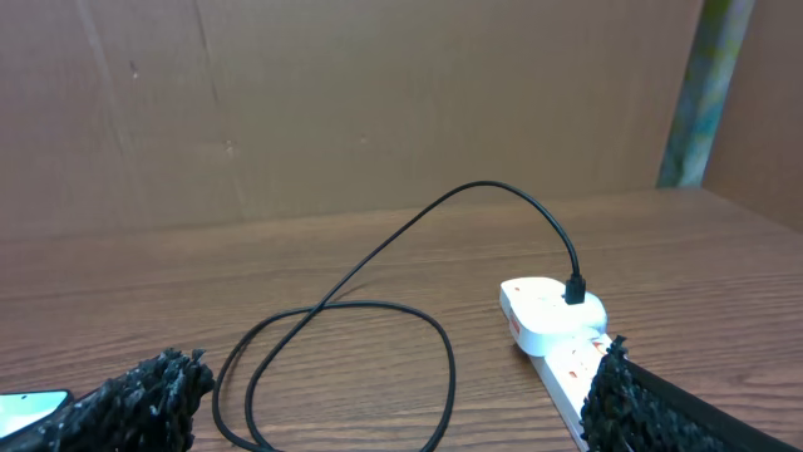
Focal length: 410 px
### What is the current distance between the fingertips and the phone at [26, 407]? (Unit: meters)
Distance is 0.374 meters.

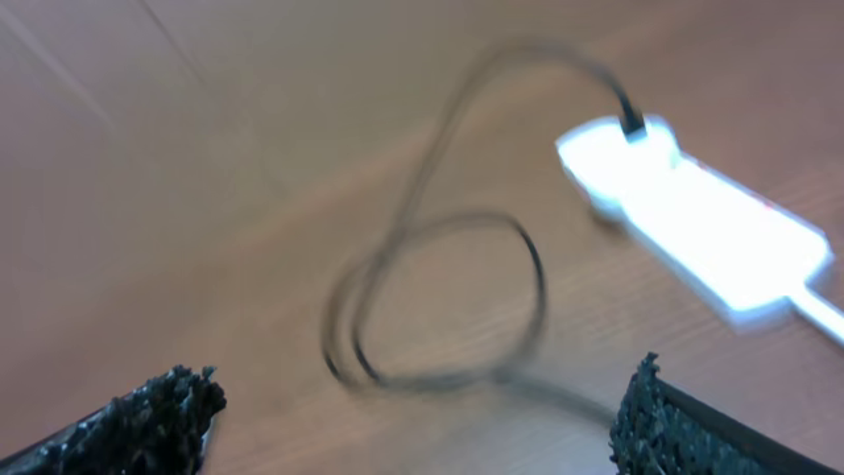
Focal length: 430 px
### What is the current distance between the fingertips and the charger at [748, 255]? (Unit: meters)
Distance is 0.235 meters.

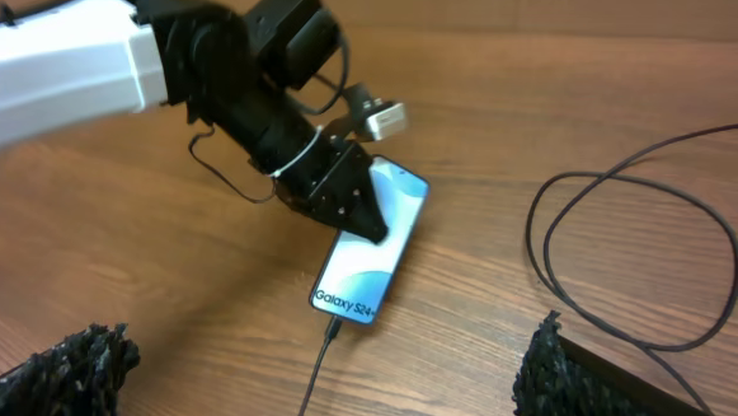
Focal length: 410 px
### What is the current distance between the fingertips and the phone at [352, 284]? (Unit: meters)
Distance is 0.319 meters.

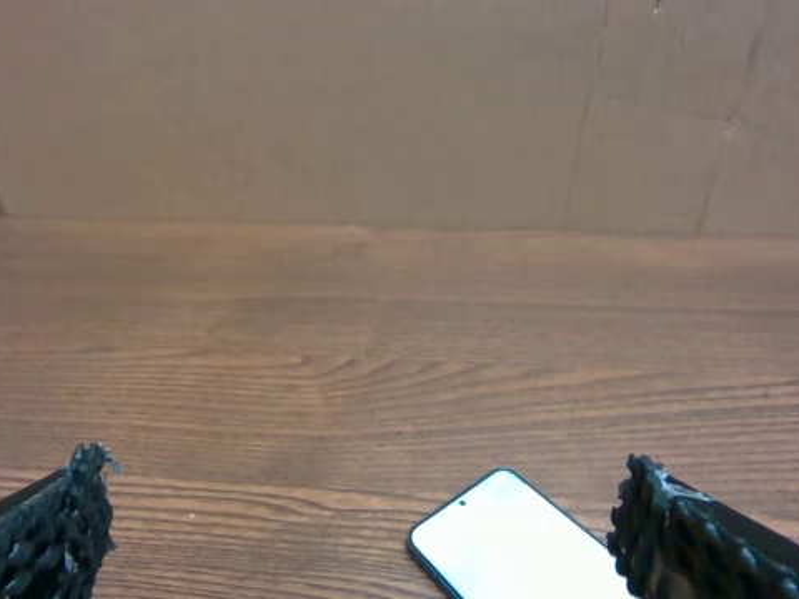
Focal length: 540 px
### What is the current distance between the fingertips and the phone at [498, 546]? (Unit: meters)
Distance is 0.197 meters.

